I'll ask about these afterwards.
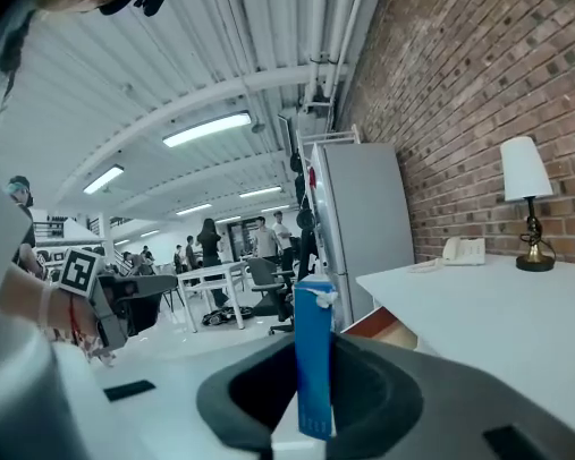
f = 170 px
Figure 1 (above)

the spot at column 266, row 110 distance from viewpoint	2.3 meters
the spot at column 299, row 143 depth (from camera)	1.6 meters
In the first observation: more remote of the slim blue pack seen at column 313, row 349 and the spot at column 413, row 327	the spot at column 413, row 327
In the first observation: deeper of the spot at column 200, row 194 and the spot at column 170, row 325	the spot at column 200, row 194
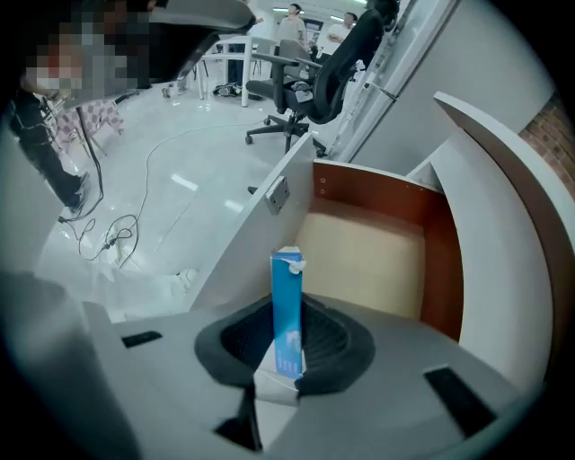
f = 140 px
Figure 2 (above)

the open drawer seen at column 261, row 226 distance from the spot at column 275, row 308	0.1 meters
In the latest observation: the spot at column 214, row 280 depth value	0.1 meters
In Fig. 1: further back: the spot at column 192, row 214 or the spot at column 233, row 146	the spot at column 192, row 214
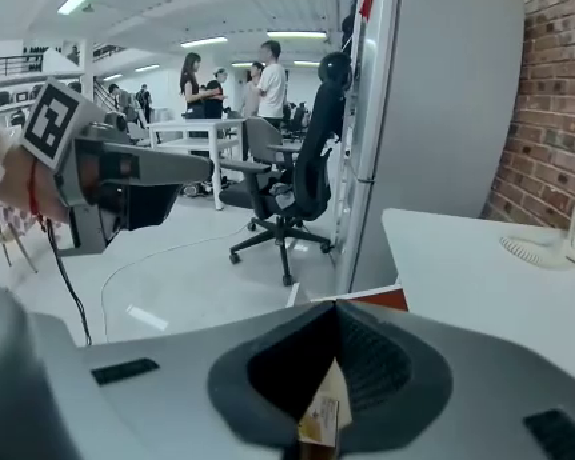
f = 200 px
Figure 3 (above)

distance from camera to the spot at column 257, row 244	1.4 meters
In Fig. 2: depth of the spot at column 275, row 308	0.1 meters
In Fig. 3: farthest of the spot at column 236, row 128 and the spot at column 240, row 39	the spot at column 240, row 39
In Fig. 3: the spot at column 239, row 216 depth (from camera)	1.7 meters
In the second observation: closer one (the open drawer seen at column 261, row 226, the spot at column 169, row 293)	the open drawer seen at column 261, row 226
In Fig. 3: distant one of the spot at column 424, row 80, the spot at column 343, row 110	the spot at column 343, row 110
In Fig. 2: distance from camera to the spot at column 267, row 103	1.3 meters
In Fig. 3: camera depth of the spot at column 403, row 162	0.5 meters
